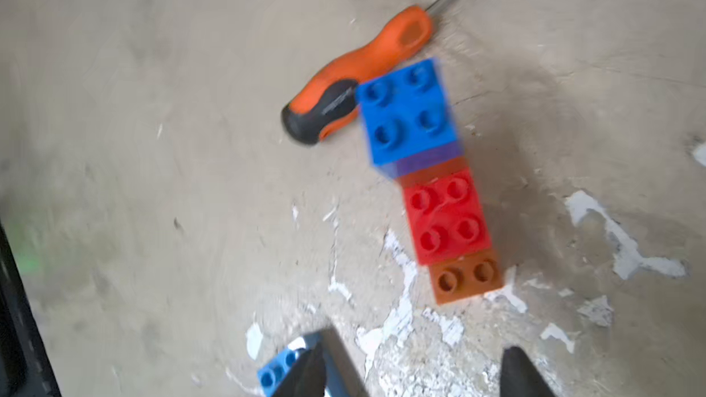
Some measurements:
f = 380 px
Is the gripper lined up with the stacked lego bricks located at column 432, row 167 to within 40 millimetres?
Yes.
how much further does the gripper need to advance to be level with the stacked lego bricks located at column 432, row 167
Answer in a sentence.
Along the tool axis, the stacked lego bricks located at column 432, row 167 sits beyond the tool tip by 71 millimetres.
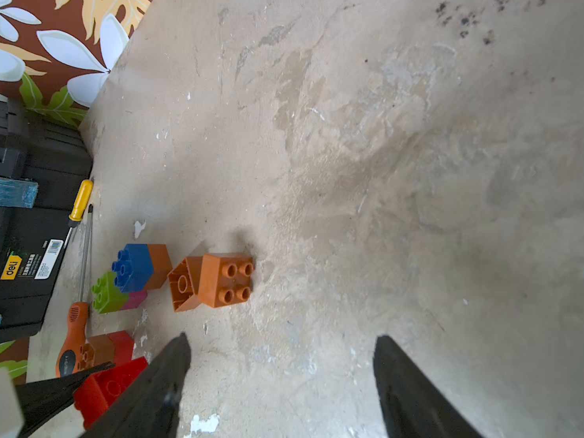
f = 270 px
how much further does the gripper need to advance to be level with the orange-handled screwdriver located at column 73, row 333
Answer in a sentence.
Along the tool axis, the orange-handled screwdriver located at column 73, row 333 sits beyond the tool tip by 193 millimetres.
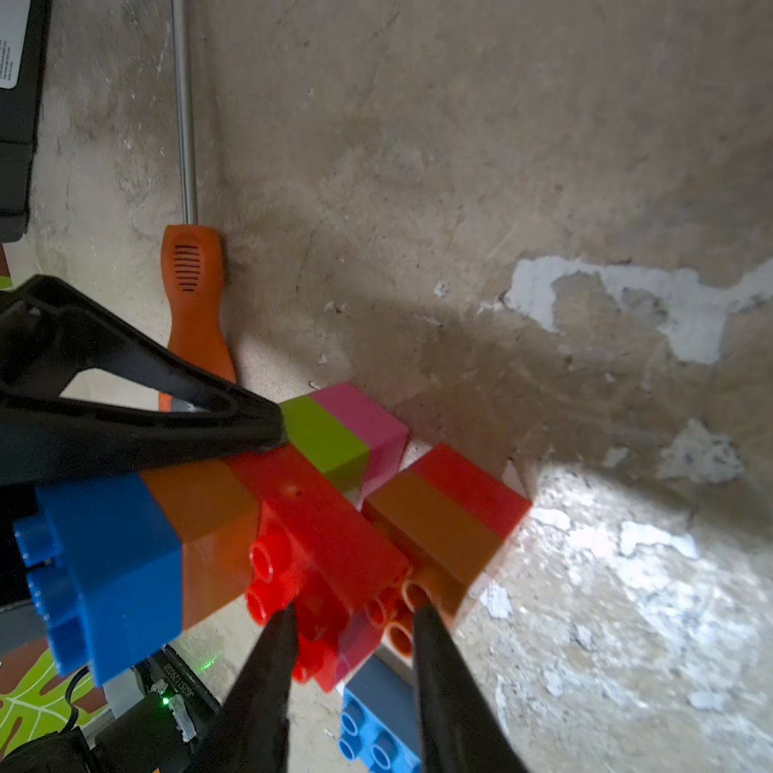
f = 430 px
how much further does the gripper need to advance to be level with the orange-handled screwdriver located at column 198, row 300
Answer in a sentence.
Along the tool axis, the orange-handled screwdriver located at column 198, row 300 sits beyond the tool tip by 114 millimetres.
